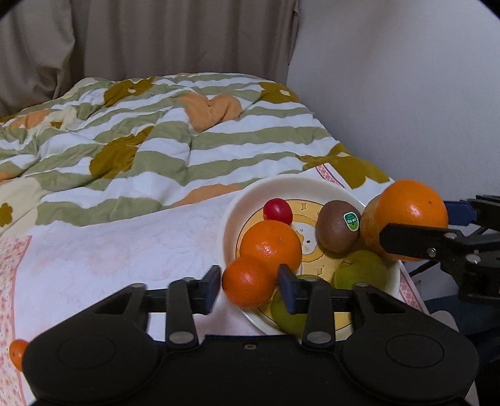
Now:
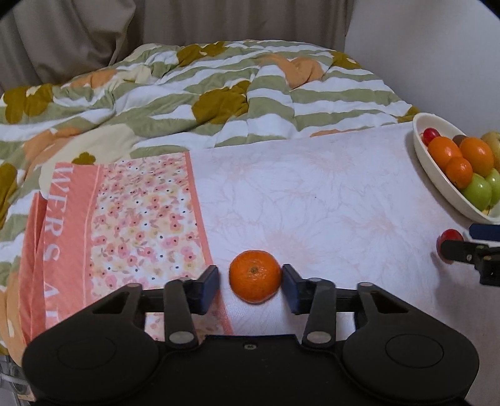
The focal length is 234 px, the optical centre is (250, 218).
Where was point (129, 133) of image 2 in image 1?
[38, 187]
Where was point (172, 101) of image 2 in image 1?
[79, 152]
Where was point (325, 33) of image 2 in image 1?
[268, 62]
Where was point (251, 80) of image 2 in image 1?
[155, 125]
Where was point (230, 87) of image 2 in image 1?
[135, 135]
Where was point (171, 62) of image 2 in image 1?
[97, 102]
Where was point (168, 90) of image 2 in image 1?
[79, 139]
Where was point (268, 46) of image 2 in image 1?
[197, 80]
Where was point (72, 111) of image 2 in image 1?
[7, 153]
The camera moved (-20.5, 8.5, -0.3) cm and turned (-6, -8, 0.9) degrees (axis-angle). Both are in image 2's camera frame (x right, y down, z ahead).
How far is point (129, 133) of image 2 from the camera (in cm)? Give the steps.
Same point in image 1: (38, 187)
Lens distortion: too large to triangulate
Depth by eye ≈ 48.6 cm
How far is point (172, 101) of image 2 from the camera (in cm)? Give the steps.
Same point in image 1: (79, 152)
Lens distortion: too large to triangulate
Depth by eye ≈ 56.4 cm
